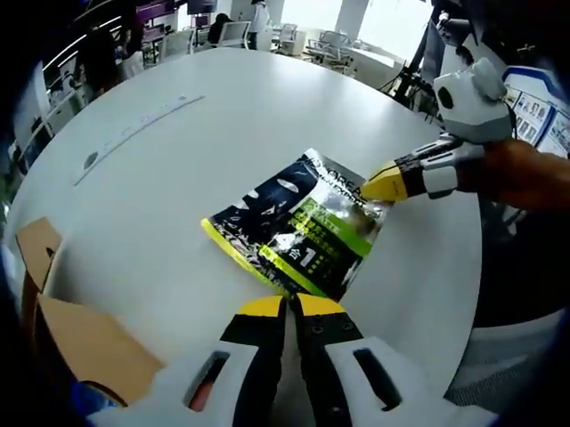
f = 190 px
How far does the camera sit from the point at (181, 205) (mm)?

162 millimetres

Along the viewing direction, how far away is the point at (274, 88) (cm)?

32.5 centimetres

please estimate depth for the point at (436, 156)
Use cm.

13.2 centimetres

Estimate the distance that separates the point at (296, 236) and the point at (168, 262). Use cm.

11.5 centimetres

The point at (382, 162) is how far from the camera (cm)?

24.3 centimetres

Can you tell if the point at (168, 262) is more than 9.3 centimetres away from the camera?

Yep

